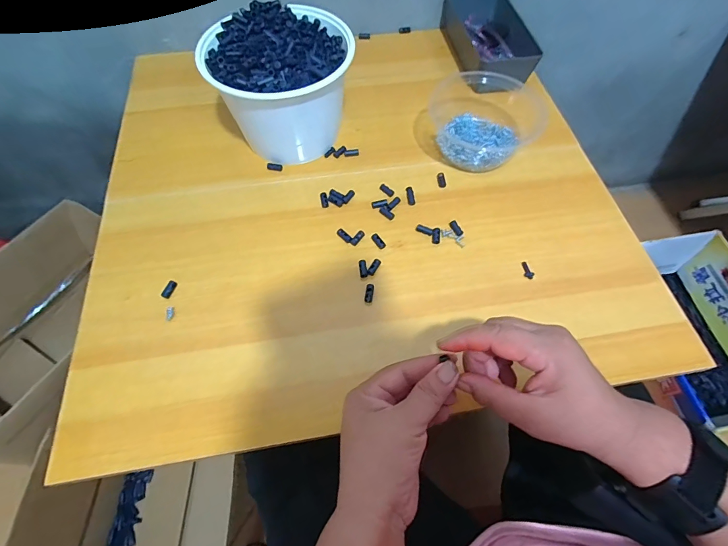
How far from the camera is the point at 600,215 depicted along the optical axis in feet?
1.45

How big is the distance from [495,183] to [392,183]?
0.412ft

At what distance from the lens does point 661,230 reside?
1.06 metres

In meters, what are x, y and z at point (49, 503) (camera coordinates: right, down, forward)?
(-0.469, 0.344, 0.571)

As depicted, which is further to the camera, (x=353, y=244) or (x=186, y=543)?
(x=186, y=543)

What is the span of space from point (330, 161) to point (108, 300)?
0.29 m

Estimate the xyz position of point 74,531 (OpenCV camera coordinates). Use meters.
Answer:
(-0.461, 0.413, 0.608)

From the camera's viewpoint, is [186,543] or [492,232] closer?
[492,232]

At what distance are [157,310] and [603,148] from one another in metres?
1.03

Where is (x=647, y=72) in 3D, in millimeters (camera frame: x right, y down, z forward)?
(577, -409, 771)

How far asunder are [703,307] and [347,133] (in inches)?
35.83

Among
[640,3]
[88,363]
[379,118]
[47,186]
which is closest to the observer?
[88,363]

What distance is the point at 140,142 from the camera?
1.643 ft

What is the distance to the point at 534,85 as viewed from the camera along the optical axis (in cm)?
53.0

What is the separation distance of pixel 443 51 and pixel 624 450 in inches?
22.78

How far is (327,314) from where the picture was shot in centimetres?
39.0

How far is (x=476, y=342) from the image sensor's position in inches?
10.60

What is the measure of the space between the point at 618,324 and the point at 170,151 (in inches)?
21.95

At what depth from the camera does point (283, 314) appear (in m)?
0.39

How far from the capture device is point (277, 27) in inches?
17.36

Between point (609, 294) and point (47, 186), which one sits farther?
point (47, 186)

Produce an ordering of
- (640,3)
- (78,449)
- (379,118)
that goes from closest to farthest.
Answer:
(78,449) → (379,118) → (640,3)

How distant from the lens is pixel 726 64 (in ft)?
3.50
